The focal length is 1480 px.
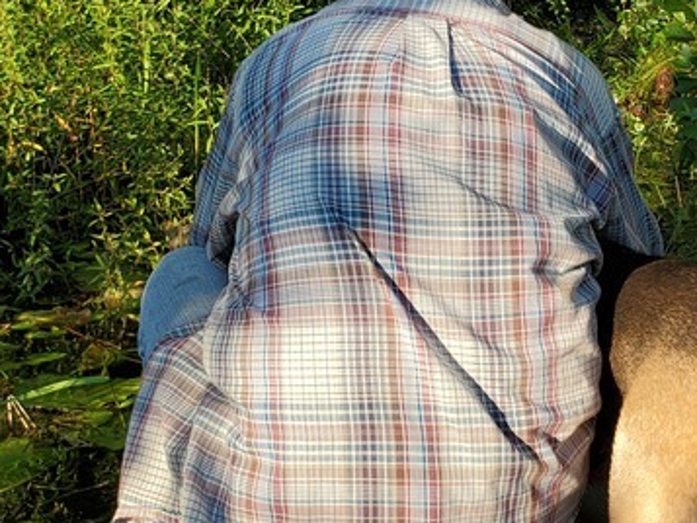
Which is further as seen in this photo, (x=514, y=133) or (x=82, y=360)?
(x=82, y=360)

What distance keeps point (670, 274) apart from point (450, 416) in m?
0.57

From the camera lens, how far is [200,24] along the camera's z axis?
705 cm

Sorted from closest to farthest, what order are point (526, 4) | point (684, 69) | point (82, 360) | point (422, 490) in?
point (422, 490) < point (684, 69) < point (82, 360) < point (526, 4)

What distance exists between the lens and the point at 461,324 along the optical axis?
8.80 feet

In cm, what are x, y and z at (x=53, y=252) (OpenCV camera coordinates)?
(-126, -4, 668)

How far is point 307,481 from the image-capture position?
2.69 metres

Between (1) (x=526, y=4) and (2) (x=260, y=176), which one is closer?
(2) (x=260, y=176)

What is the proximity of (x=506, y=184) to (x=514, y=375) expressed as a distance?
37 cm

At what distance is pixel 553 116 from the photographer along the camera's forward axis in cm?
291

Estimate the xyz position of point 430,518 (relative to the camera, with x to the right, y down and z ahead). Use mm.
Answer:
(149, 463, 2686)

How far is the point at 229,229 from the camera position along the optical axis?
3.29 m

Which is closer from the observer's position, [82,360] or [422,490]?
[422,490]

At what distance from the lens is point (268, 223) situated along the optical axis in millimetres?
2787

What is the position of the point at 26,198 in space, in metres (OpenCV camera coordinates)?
(-1.30, -0.26, 6.28)

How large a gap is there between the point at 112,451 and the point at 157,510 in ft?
7.38

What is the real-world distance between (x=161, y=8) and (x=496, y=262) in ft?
14.3

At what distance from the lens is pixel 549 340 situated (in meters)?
2.71

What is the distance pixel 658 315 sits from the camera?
2800 mm

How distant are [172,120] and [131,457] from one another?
3.47 meters

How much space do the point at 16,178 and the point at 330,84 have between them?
3.56 metres

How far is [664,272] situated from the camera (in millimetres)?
2903

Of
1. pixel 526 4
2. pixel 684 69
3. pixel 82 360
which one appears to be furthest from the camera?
pixel 526 4
